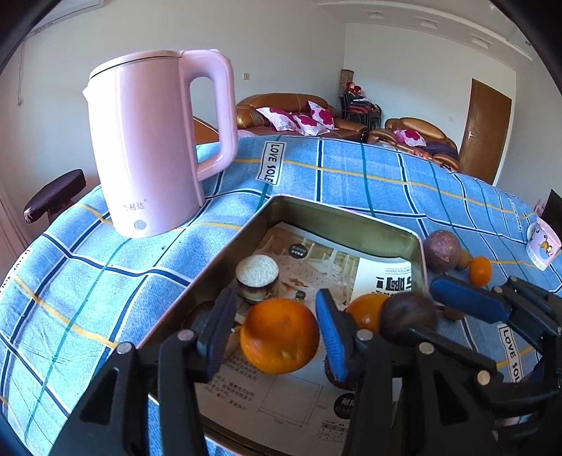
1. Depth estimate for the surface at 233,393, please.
approx. 10.9 centimeters
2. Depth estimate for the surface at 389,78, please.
approx. 272.6 centimeters
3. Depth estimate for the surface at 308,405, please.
approx. 10.5 centimeters
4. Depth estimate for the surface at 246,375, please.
approx. 11.9 centimeters
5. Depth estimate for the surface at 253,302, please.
approx. 15.8 centimeters
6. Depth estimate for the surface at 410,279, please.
approx. 16.4 centimeters
